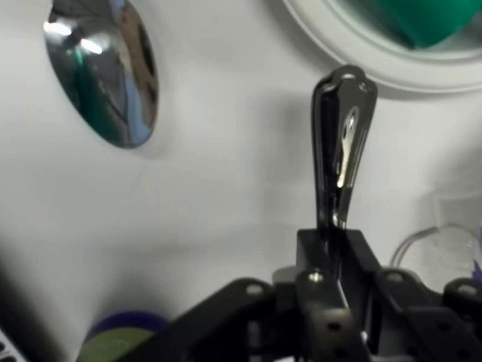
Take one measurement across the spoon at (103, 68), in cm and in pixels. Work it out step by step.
Physical size: about 3.4 cm
Edges: (59, 80), (153, 56)
Size in pixels = sqrt((153 - 59)^2 + (80 - 56)^2) = 97 px
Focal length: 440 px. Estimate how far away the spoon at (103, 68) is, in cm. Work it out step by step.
Distance = focal length * physical size / size in pixels = 440 * 3.4 / 97 = 15.4 cm
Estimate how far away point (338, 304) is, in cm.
11.0
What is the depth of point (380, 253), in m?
0.22
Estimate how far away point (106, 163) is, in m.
0.19
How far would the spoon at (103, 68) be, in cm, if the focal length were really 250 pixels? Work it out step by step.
Distance = focal length * physical size / size in pixels = 250 * 3.4 / 97 = 8.8 cm
